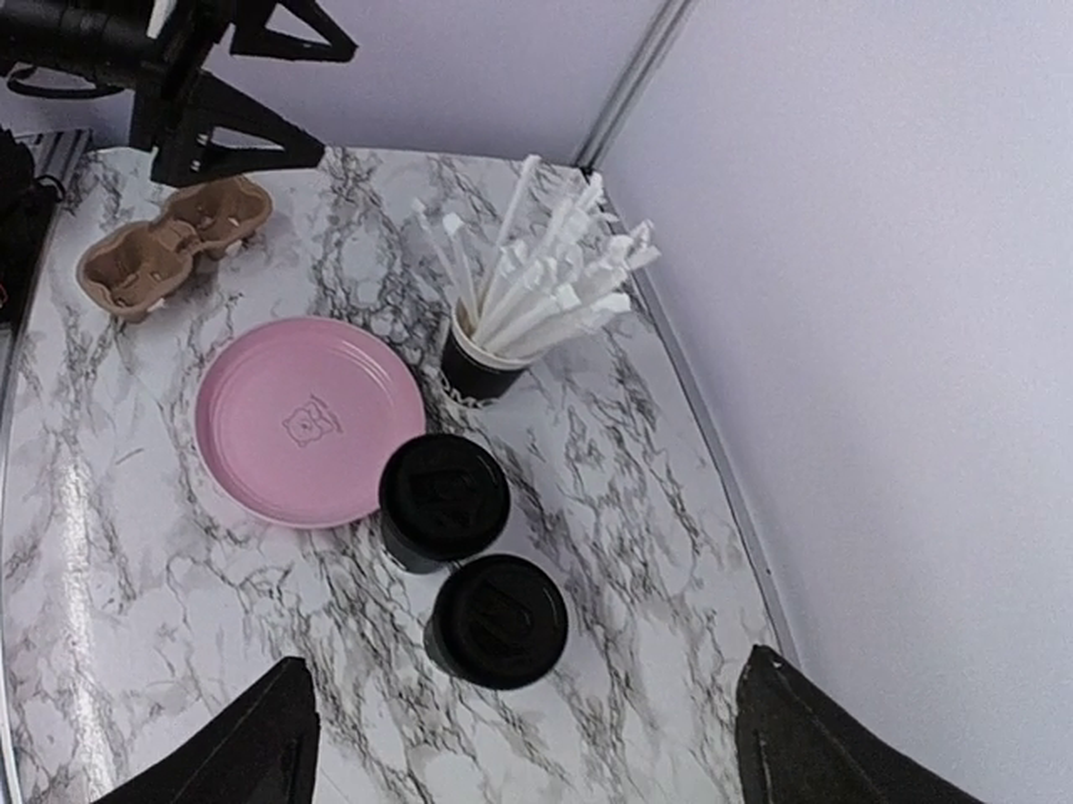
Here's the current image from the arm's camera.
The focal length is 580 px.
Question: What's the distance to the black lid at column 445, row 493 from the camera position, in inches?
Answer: 14.4 inches

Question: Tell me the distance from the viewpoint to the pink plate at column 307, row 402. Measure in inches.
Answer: 19.1 inches

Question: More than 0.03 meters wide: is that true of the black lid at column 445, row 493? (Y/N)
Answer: Y

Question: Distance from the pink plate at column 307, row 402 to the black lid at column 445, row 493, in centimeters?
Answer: 19.1 centimeters

